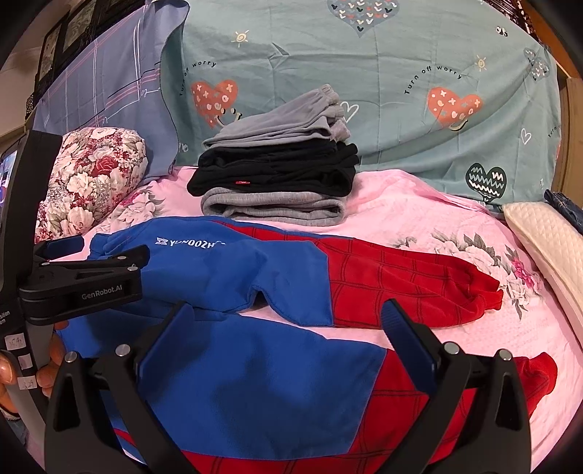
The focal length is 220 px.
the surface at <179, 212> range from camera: 399 millimeters
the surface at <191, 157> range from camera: 605 millimeters
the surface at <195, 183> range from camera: 336 millimeters
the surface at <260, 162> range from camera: 331 millimeters
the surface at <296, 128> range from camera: 308 millimeters
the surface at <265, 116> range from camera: 395 millimeters
